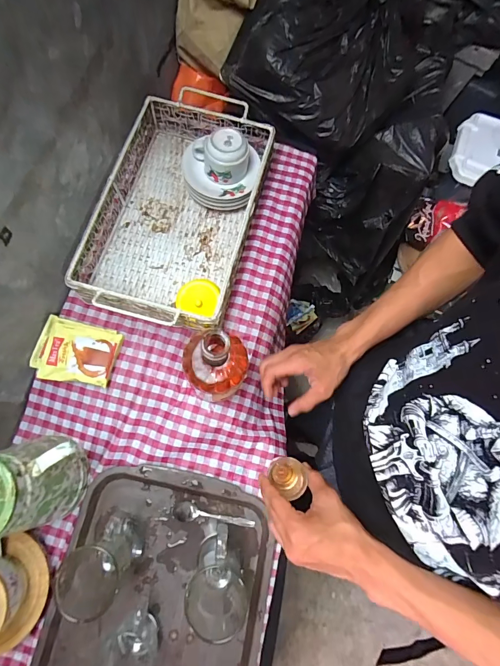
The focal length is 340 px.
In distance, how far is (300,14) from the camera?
0.616 meters

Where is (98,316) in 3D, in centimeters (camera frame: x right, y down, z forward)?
(-26.7, -2.8, 58.6)

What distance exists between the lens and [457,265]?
411 mm

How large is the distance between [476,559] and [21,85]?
624 millimetres

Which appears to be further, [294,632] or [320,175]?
[294,632]

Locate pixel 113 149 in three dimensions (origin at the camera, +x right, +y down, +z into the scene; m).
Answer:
(-0.245, -0.326, 0.590)

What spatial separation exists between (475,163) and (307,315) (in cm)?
62.7

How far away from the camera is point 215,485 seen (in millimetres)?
550

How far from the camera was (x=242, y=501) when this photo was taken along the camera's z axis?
1.814ft

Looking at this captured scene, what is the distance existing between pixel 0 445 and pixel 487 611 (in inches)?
25.10

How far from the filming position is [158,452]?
0.553 meters

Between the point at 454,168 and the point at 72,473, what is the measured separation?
1.153 m

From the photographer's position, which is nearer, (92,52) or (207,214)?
(92,52)

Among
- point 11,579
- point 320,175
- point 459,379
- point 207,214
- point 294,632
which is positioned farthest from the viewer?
point 294,632

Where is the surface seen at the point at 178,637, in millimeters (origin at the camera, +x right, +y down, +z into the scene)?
(-106, 445, 506)

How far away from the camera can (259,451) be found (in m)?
0.585

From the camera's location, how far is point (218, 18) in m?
0.665

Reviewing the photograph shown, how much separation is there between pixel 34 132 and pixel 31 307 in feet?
0.785

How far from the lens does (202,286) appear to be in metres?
0.572

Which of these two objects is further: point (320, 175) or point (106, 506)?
point (320, 175)

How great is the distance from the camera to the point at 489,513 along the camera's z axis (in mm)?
247

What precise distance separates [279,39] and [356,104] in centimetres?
20.9

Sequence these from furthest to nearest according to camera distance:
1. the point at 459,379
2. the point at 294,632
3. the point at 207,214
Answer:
the point at 294,632 → the point at 207,214 → the point at 459,379
